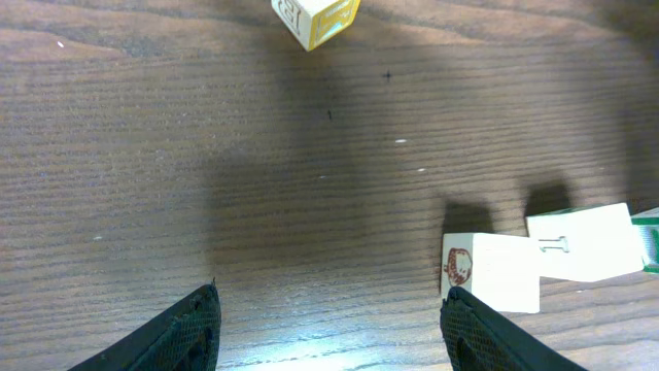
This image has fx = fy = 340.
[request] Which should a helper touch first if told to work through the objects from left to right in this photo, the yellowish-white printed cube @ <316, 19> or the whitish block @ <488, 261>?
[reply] the yellowish-white printed cube
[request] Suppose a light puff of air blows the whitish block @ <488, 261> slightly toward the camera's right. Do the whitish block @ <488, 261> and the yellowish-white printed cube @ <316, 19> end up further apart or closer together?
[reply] further apart
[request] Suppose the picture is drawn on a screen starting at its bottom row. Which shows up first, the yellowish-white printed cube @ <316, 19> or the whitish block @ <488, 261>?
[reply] the whitish block
